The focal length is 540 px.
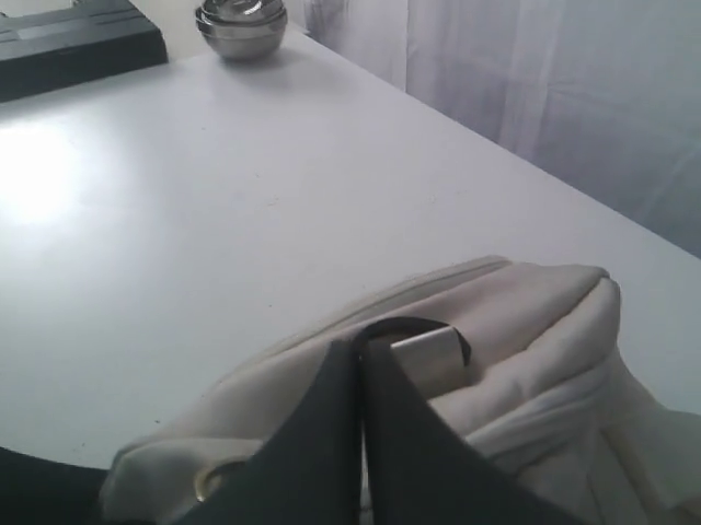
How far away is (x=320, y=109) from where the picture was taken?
76.4 cm

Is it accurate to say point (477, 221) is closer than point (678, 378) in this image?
No

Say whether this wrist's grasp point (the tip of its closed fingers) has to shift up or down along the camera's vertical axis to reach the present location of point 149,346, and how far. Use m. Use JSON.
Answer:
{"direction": "down", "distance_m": 0.053}

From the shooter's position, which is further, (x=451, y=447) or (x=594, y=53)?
(x=594, y=53)

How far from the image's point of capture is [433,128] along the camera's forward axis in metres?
0.73

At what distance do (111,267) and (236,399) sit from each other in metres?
0.39

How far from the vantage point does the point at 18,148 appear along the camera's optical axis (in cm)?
67.4

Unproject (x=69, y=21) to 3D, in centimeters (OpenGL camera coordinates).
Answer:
(-44.4, 34.7, -86.5)

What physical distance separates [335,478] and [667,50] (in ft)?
2.14

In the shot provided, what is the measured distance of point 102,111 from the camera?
0.75 metres

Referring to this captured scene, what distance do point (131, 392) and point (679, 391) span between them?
42.3 centimetres

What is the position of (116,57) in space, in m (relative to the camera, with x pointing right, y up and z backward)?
(-0.356, 0.279, -0.832)

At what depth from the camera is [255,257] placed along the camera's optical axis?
1.728ft

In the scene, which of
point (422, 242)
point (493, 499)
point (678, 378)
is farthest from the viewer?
point (422, 242)

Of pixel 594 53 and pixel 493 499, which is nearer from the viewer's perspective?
pixel 493 499

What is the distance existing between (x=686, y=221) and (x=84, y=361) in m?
0.64

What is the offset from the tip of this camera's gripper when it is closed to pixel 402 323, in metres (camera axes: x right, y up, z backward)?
(0.018, 0.003, -0.079)

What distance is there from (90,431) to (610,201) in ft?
2.10

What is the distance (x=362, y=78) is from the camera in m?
0.85

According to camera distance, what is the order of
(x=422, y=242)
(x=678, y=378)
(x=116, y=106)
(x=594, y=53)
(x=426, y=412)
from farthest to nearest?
(x=116, y=106) → (x=594, y=53) → (x=422, y=242) → (x=678, y=378) → (x=426, y=412)

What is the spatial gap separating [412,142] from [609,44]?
0.25 metres

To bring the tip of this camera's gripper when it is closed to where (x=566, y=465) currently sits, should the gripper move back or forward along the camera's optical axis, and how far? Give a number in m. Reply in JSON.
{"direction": "forward", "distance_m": 0.046}

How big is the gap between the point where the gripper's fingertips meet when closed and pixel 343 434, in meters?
0.04

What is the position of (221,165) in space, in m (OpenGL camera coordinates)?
(-0.153, 0.089, -0.650)

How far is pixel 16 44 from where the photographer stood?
2.608 feet

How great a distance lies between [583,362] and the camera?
0.19 meters

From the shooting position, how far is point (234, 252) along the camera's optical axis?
1.749ft
